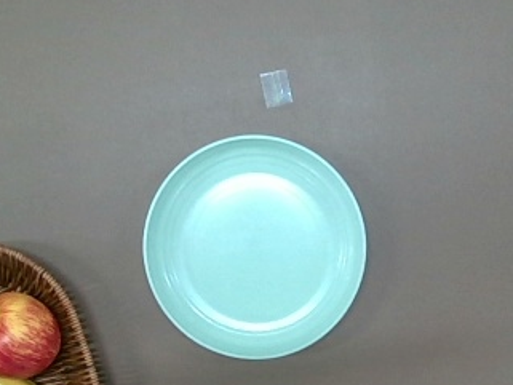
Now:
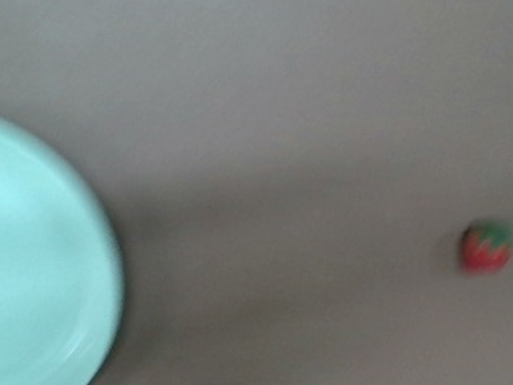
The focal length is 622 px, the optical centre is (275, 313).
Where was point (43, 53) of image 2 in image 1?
[342, 114]
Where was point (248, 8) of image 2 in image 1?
[471, 97]
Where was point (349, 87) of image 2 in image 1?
out of view
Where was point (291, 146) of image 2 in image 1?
[488, 185]
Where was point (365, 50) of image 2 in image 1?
out of view
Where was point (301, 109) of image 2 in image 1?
[497, 161]
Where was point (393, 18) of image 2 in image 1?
out of view
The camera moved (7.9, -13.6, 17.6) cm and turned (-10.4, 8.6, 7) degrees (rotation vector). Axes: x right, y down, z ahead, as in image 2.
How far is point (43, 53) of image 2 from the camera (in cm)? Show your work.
Match in image 1: (342, 114)
Lens distortion: small
Without the rotation = (342, 114) rotated by (10.4, -8.6, -7) degrees = (216, -21)
Shift in x = 216 - 43 = 173 px
Pixels from centre = 216 - 275 = -59 px
Depth = (focal length * move right - pixels from centre * move ahead) / shift = (622 * 7.9 - (-59) * 17.6) / 173 = (4913.8 - (-1038.4)) / 173 = 5952.2 / 173 = 34.4 cm
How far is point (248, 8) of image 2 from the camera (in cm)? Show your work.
Match in image 1: (471, 97)
Lens distortion: small
Without the rotation = (471, 97) rotated by (10.4, -8.6, -7) degrees = (349, -48)
Shift in x = 349 - 248 = 101 px
Pixels from centre = 349 - 275 = 74 px
Depth = (focal length * move right - pixels from centre * move ahead) / shift = (622 * 7.9 - 74 * 17.6) / 101 = (4913.8 - 1302.4) / 101 = 3611.4 / 101 = 35.8 cm
